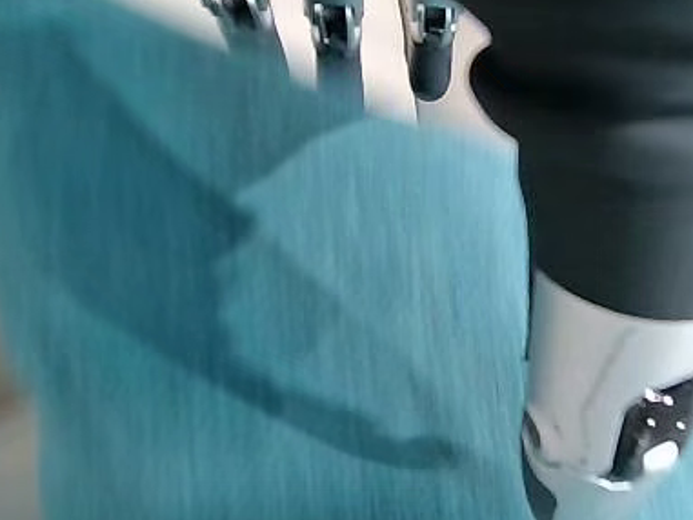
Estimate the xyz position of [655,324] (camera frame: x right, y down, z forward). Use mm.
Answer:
(38, 8, 64)

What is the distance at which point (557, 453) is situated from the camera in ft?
0.285

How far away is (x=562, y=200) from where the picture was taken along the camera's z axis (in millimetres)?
59

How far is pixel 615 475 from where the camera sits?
0.277 ft

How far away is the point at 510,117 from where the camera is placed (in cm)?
5.7

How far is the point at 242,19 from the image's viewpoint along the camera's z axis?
0.421ft

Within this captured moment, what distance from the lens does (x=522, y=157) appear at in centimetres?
5.9

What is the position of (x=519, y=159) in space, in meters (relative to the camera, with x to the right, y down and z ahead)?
(0.020, -0.012, 0.060)

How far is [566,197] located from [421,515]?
76 mm

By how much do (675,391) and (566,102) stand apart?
45 millimetres

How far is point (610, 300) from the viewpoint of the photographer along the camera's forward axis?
64 mm

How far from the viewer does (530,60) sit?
53 mm

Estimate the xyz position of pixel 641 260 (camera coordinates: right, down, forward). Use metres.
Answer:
(0.034, 0.000, 0.059)

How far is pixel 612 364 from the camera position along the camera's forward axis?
0.071 meters
